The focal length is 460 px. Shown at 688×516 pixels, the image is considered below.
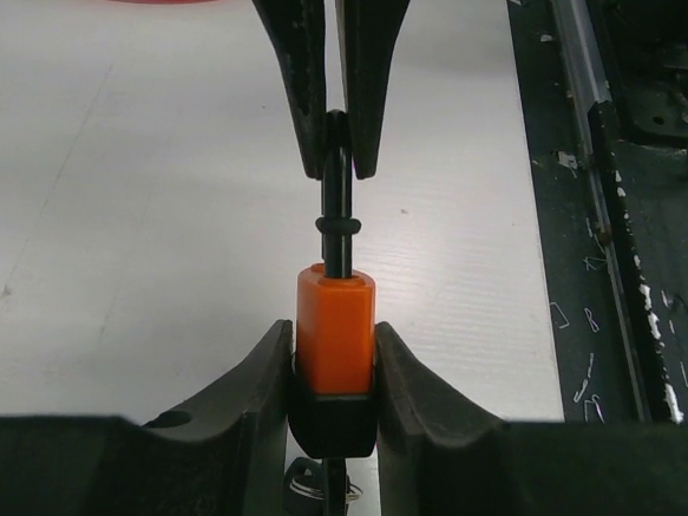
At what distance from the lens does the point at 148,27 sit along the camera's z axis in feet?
0.931

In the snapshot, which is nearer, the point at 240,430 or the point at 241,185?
the point at 240,430

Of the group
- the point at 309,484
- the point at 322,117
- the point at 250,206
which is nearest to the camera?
the point at 322,117

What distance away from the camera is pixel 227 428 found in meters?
0.066

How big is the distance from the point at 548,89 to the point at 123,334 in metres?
0.290

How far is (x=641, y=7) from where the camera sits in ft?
0.912

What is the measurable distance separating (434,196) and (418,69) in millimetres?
95

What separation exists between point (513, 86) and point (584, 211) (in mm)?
87

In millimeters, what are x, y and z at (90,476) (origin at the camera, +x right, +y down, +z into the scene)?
(-18, 15, 31)

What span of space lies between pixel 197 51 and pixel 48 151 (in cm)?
10.2

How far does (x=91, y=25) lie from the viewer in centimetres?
28.2

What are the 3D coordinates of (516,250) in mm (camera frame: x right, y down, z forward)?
(83, -3, 220)

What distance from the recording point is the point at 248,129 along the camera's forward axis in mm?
247

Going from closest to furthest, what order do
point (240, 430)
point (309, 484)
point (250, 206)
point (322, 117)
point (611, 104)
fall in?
point (240, 430)
point (322, 117)
point (309, 484)
point (250, 206)
point (611, 104)

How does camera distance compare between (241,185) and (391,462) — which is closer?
(391,462)

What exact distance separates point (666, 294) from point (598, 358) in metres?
0.043

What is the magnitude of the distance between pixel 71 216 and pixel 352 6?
0.188m

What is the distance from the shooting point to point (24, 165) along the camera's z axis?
0.228m

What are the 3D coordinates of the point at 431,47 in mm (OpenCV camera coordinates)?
(55, -132, 291)

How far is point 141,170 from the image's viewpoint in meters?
0.230

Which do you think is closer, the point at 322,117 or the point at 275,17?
the point at 275,17

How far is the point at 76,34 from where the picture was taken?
27.7 cm

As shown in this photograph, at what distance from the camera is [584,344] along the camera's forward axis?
214 millimetres
